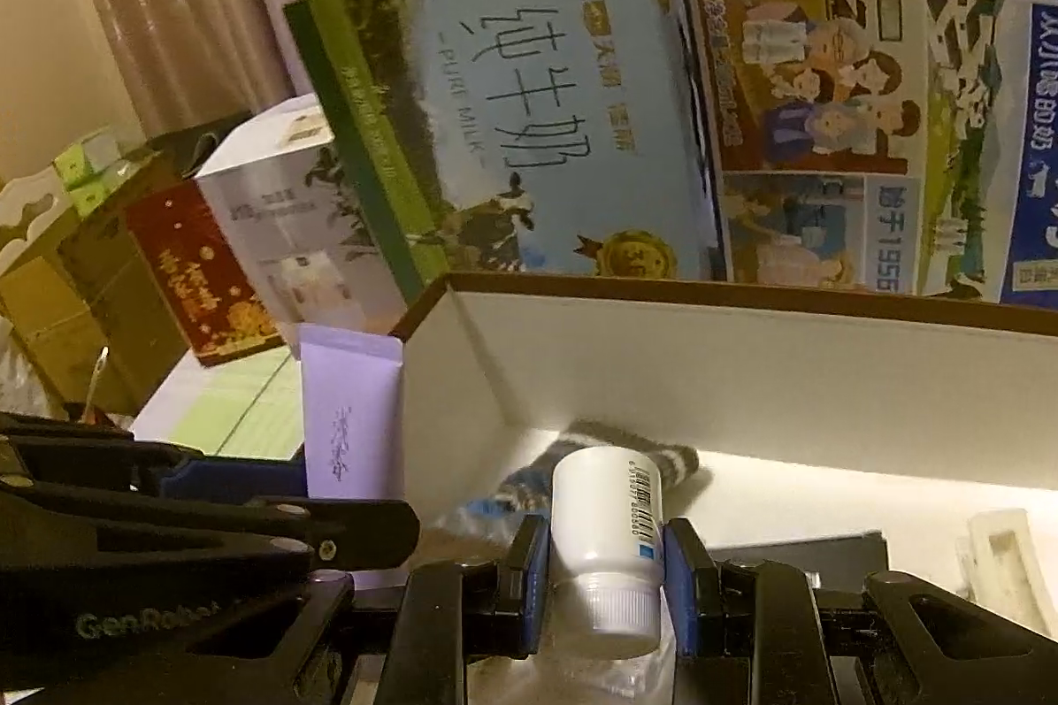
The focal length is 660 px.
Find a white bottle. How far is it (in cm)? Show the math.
Position in the image: (607, 532)
Edges: (606, 446), (606, 659)
Apparent span = 659 - 446 = 213 px
Actual span: about 4.6 cm
Distance from the camera = focal length * actual span / apparent span = 660 * 4.6 / 213 = 14.3 cm
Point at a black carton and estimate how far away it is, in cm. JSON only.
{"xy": [828, 550], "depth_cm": 22.8}
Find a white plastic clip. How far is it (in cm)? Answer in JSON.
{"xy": [1005, 559], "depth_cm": 25.0}
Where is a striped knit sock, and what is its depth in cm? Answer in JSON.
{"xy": [678, 462], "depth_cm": 32.8}
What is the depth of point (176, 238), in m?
0.44
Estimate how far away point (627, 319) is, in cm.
31.0
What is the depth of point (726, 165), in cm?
37.2
